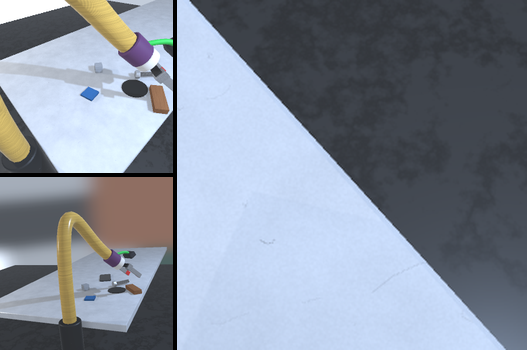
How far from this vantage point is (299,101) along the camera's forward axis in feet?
4.014

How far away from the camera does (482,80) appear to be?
1248 millimetres

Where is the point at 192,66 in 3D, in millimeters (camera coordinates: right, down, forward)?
(-43, -29, 218)

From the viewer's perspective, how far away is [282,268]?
0.193 metres

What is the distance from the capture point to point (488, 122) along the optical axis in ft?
3.983

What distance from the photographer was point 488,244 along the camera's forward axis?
1125mm

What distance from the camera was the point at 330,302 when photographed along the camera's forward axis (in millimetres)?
190

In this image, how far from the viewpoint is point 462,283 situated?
109.9cm

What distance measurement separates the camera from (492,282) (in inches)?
43.33

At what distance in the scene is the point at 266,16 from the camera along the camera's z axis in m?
1.293
